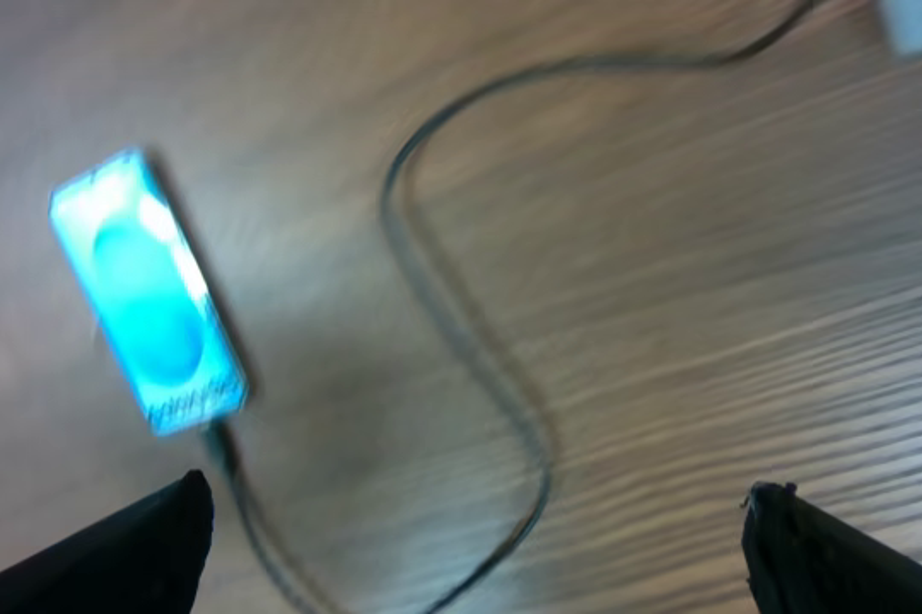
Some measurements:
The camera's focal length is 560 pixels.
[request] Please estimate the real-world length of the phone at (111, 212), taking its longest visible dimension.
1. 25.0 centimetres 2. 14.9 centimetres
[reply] 2. 14.9 centimetres
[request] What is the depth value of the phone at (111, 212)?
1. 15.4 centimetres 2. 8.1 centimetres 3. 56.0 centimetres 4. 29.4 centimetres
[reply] 4. 29.4 centimetres
